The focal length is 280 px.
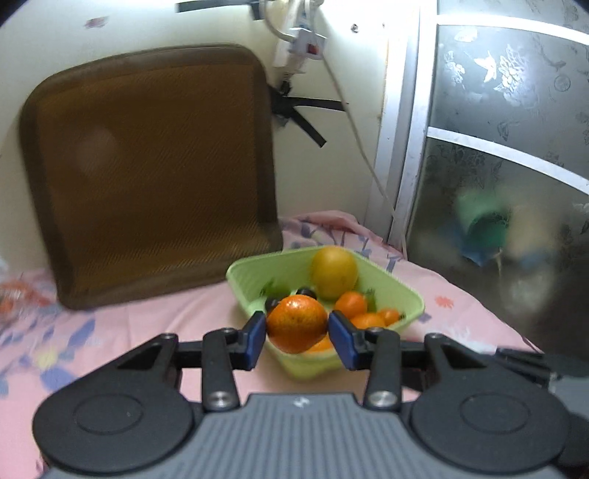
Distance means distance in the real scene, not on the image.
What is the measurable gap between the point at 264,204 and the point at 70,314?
342 mm

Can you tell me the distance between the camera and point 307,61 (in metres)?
0.352

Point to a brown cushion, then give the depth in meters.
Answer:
(155, 170), 0.322 meters

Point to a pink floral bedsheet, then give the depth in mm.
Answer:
(129, 332), 248 mm

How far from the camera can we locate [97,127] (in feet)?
0.824

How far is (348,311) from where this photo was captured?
276mm

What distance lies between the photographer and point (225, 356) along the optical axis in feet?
0.270

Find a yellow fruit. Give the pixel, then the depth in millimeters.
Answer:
(333, 272), 311 millimeters

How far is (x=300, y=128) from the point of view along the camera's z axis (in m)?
0.440

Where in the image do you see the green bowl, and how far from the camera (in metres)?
(405, 295), 0.287 metres

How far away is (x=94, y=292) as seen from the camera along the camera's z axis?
294mm

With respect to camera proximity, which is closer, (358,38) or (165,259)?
(165,259)

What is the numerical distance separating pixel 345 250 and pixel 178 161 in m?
0.254

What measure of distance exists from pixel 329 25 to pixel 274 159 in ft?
0.934

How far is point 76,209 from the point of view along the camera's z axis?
0.277 m

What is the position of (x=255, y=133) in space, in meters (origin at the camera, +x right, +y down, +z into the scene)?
(-0.070, -0.180, 0.383)

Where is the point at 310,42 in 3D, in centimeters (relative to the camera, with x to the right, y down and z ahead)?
(1.3, -30.4, 31.0)

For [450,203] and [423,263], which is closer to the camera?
[450,203]

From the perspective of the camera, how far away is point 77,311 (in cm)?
25.9

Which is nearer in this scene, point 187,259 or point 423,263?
point 187,259

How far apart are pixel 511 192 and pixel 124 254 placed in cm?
64.6
